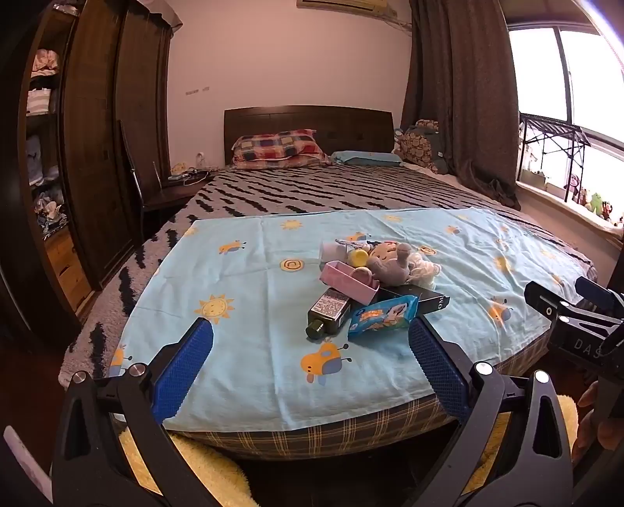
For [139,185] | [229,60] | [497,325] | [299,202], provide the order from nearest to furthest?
[497,325], [299,202], [139,185], [229,60]

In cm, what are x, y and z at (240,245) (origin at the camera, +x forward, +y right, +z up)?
(51.6, -15.7, 1.3)

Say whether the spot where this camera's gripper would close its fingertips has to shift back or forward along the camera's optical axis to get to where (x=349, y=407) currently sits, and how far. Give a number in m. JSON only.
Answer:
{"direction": "forward", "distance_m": 0.083}

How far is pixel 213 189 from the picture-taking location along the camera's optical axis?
1046 mm

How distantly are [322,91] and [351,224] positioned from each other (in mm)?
1697

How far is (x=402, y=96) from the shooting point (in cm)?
180.7

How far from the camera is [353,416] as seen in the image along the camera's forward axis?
212 millimetres

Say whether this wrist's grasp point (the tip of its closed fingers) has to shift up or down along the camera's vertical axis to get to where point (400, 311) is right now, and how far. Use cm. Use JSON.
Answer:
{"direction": "down", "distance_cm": 3.1}

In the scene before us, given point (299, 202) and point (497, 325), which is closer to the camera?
point (497, 325)

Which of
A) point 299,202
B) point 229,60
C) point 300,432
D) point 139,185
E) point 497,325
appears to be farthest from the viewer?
point 229,60

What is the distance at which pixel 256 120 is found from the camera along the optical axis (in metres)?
1.70

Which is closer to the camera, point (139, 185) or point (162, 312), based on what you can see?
point (162, 312)

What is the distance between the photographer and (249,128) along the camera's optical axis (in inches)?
67.36

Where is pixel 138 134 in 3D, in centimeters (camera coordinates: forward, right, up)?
(116.7, -117.8, 79.1)

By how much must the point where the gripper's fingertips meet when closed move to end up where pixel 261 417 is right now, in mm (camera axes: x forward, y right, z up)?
(70, -52, -136)

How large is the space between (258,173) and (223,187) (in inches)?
15.12

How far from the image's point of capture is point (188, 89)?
4.919 ft

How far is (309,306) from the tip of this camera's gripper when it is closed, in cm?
20.8

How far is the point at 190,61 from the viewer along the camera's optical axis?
54.19 inches

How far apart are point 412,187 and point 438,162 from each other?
0.73m

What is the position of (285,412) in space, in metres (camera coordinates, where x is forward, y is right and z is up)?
(0.206, -0.027, -0.165)

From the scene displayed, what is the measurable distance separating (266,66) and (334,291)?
80.84 inches

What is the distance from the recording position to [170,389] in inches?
2.37

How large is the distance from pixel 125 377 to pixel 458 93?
188.6cm

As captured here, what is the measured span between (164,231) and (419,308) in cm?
64.8

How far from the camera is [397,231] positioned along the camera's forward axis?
0.57 m

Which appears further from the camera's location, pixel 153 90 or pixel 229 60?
pixel 229 60
